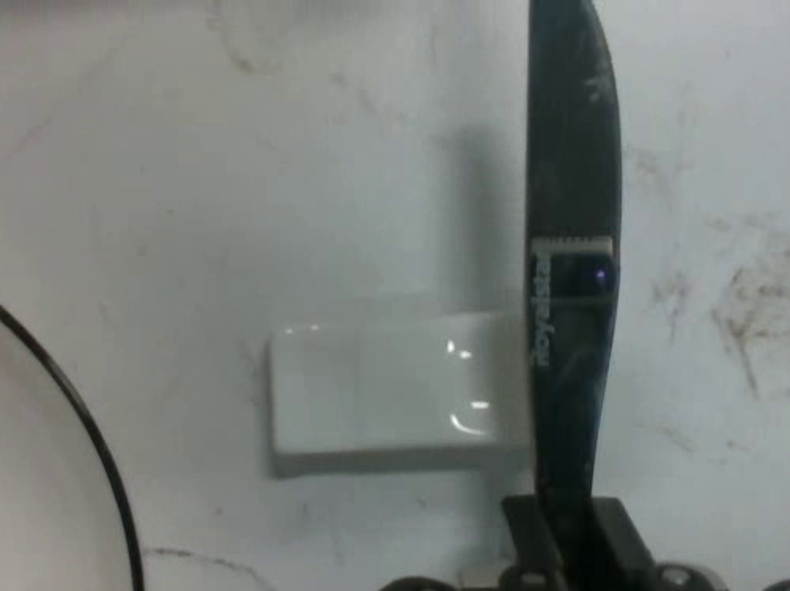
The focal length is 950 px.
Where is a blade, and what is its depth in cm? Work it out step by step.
Location: (573, 132)
Edge pixels: (525, 253), (616, 255)
Size in the image = √((616 - 525)² + (255 - 253)²) = 91 px
True size ≈ 1.6 cm
Depth = focal length × true size / size in the image = 950 × 1.6 / 91 = 16.7 cm
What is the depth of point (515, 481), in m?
0.224
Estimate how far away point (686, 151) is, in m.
0.223
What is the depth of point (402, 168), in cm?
22.4
